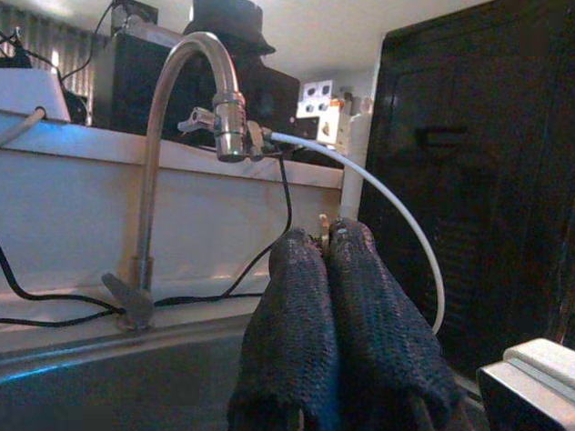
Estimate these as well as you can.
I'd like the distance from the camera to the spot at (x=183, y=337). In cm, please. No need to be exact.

46

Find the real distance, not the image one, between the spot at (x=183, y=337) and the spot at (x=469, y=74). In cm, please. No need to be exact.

48

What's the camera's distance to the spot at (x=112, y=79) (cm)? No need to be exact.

50

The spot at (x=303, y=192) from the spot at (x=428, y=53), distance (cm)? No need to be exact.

29

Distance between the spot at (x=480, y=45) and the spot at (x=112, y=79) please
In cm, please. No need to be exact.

48

